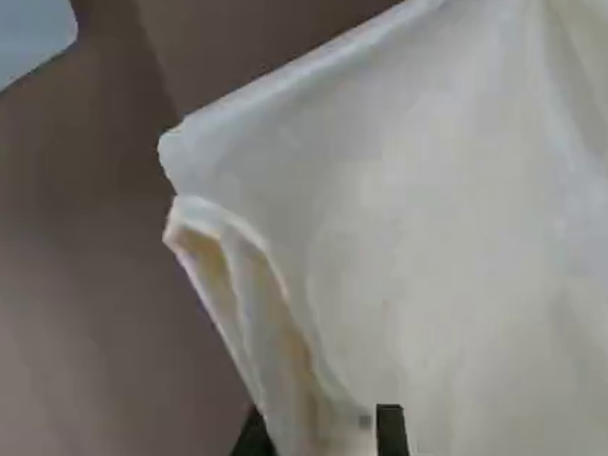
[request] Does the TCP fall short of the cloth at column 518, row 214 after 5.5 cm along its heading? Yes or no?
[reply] yes
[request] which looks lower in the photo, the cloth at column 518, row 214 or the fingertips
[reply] In the photo, the fingertips appear lower than the cloth at column 518, row 214.
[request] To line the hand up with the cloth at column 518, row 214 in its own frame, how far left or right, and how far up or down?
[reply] Go 7.5 cm to the right and 5.2 cm up.
